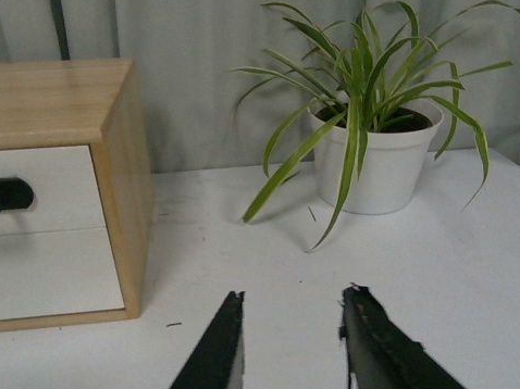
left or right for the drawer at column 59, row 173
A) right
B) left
B)
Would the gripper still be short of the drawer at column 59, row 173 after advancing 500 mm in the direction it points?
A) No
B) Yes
A)
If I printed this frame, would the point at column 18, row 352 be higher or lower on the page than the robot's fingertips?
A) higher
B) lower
B)
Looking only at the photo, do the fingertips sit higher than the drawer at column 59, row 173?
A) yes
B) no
B)
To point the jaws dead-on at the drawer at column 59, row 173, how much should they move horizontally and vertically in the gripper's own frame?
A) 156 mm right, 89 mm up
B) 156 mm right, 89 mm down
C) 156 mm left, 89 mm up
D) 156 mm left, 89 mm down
D)
